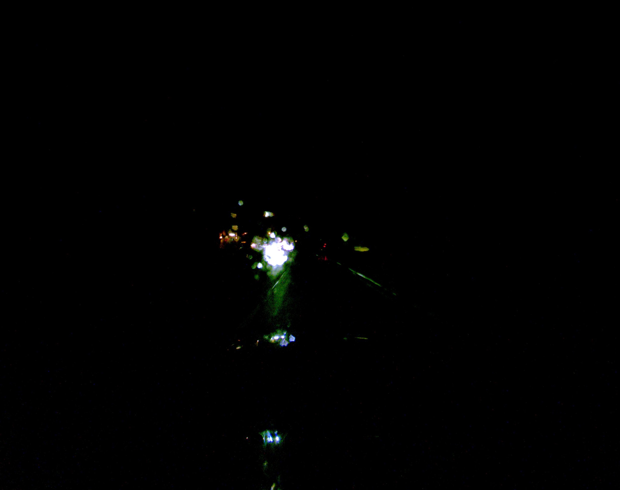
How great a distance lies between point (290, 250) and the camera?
77.2 meters

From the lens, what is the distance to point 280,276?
37.4 ft

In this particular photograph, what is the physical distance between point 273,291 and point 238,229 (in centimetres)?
6510

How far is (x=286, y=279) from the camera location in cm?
1057

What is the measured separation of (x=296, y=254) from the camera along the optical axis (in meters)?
77.4

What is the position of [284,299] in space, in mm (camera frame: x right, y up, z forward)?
(-906, -1663, 6958)

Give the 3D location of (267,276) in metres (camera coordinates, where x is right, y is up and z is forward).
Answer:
(-2.31, -1.60, 11.41)

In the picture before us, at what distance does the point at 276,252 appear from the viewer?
198ft

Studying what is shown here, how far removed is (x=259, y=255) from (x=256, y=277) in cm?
2202

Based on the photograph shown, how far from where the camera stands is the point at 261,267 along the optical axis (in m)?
16.8

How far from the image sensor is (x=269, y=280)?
10.3 metres

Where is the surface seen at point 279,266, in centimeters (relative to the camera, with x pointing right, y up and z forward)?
(-263, -171, 1740)

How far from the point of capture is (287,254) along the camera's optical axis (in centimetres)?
7704

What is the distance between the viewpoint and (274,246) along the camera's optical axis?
60459 millimetres
